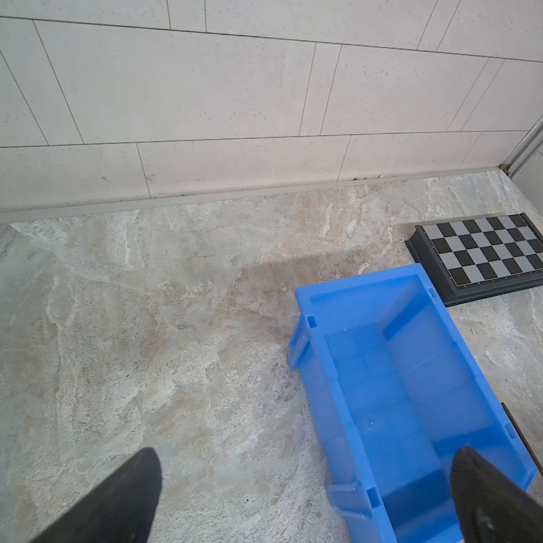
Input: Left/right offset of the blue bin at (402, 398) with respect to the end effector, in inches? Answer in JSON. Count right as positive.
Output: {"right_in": 4.5}
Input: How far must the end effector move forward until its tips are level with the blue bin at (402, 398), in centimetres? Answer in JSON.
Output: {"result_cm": 21.4}
